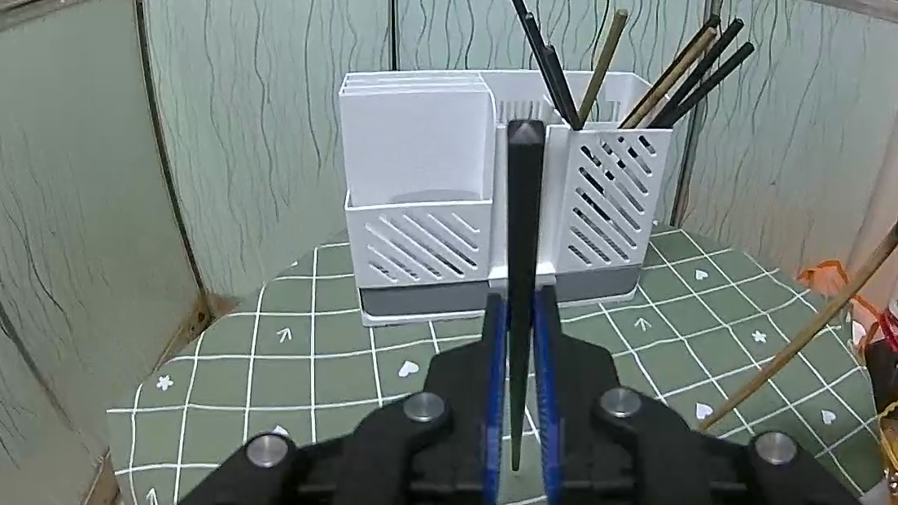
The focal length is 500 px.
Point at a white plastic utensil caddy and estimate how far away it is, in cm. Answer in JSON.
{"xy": [422, 136], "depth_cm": 34.2}
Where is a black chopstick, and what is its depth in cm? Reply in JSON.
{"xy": [729, 66], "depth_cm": 32.0}
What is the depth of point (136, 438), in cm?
24.4
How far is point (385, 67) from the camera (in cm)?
69.3
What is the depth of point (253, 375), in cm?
31.8
